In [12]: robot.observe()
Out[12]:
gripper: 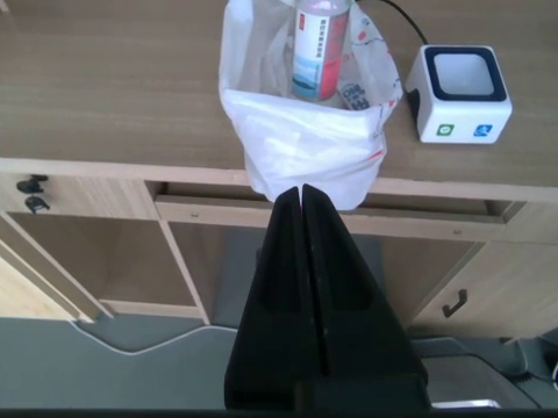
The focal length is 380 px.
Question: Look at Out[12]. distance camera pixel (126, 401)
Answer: Around 95.1 centimeters.

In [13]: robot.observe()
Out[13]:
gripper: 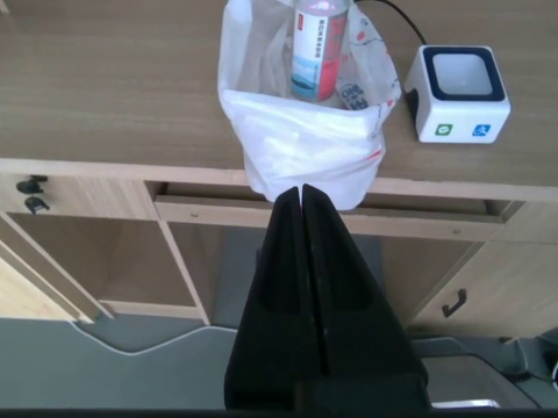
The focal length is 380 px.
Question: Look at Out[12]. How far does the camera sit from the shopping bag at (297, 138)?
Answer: That's 37.8 centimeters.

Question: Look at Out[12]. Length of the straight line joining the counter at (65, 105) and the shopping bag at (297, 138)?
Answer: Looks like 34.5 centimeters.

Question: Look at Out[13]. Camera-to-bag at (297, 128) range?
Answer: That's 37.7 centimeters.

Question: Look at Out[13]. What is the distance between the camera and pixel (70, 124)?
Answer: Estimated at 49.4 centimeters.

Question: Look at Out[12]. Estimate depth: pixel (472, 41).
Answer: Depth: 63.5 centimeters.

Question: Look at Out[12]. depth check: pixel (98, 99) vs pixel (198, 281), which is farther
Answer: Pixel (198, 281) sits farther back.

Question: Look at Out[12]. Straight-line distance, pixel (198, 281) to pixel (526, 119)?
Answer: About 67.5 centimeters.

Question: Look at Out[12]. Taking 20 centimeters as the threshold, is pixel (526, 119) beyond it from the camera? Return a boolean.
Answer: True

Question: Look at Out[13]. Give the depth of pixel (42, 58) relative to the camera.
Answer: I'd estimate 57.6 centimeters.

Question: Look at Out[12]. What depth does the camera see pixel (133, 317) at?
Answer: Somewhere near 106.9 centimeters.

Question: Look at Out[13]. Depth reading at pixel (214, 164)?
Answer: Roughly 46.3 centimeters.

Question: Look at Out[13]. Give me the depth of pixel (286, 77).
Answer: Around 55.0 centimeters.

